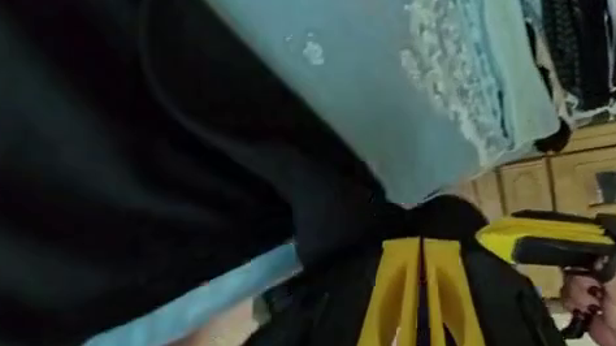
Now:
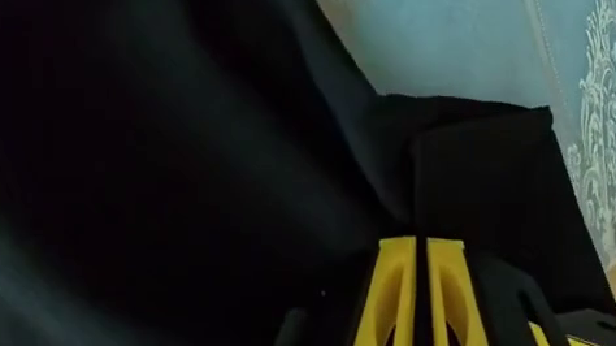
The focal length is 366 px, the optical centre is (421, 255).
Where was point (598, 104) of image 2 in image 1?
[430, 24]
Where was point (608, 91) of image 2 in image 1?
[441, 15]
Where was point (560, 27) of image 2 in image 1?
out of view
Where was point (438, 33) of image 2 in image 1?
out of view
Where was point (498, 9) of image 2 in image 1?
out of view
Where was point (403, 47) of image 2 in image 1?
out of view
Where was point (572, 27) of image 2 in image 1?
out of view
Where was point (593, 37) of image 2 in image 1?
out of view
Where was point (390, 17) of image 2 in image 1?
out of view
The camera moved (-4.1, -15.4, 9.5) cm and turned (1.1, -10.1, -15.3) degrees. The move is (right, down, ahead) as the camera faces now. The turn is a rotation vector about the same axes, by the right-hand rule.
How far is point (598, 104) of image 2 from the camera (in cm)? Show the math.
Same point in image 1: (430, 24)
Lens distortion: too large to triangulate
Estimated depth ≈ 50.9 cm
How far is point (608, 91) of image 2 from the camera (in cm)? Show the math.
Same point in image 1: (441, 15)
Lens distortion: too large to triangulate
Estimated depth ≈ 54.6 cm
